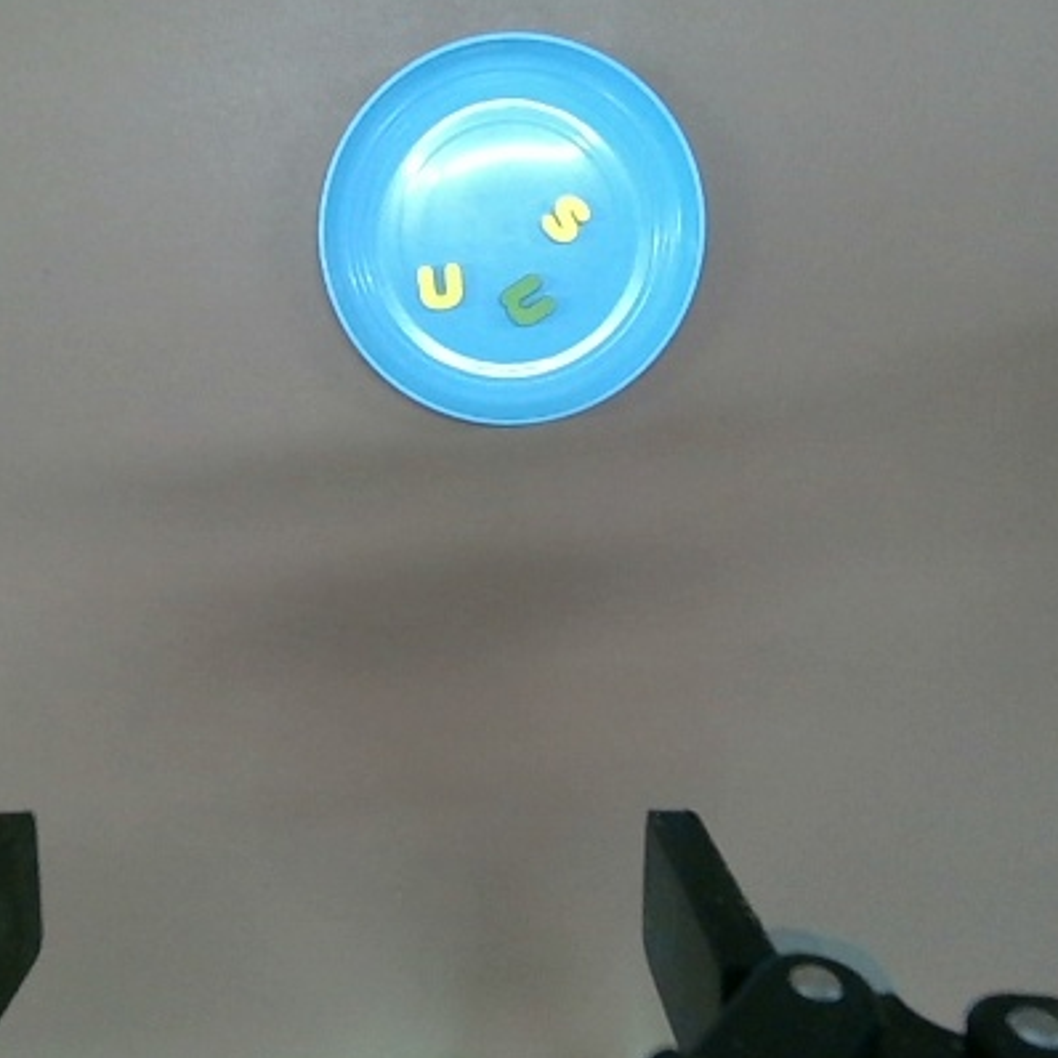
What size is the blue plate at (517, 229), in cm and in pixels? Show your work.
Real size ≈ 19.8 cm
Opposite edges: (337, 317), (687, 142)
Size in the image = √((687 - 337)² + (317 - 142)²) = 391 px
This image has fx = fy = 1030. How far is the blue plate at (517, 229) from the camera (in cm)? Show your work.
Distance from the camera = focal length · real size / size in the image = 1030 · 19.8 / 391 = 52.2 cm
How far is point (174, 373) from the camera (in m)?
0.568
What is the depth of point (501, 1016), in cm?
65.0
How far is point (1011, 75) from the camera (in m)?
0.530
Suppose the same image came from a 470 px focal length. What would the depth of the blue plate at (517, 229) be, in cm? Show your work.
Distance from the camera = focal length · real size / size in the image = 470 · 19.8 / 391 = 23.8 cm
